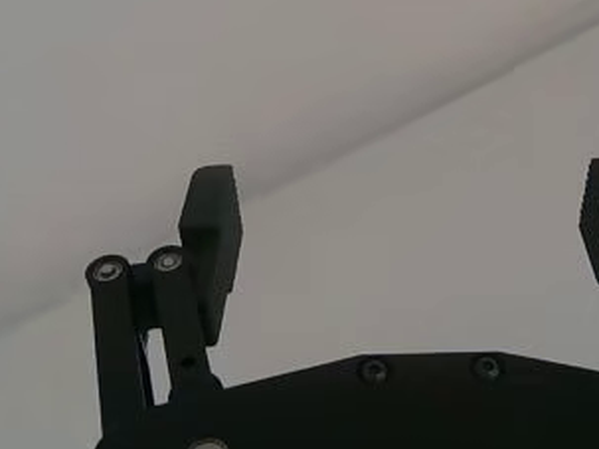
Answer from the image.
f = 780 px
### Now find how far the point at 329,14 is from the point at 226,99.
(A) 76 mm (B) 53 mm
A

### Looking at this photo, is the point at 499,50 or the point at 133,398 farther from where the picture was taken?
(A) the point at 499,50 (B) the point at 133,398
A

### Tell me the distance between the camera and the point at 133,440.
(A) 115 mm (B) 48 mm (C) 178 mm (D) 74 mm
A

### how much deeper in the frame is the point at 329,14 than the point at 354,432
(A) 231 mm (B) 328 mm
B

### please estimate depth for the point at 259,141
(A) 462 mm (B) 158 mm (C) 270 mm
A

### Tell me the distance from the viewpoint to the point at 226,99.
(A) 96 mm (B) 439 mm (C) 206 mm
B

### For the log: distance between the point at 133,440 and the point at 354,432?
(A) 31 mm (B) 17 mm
A

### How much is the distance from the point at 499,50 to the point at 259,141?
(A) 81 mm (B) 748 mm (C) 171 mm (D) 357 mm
C

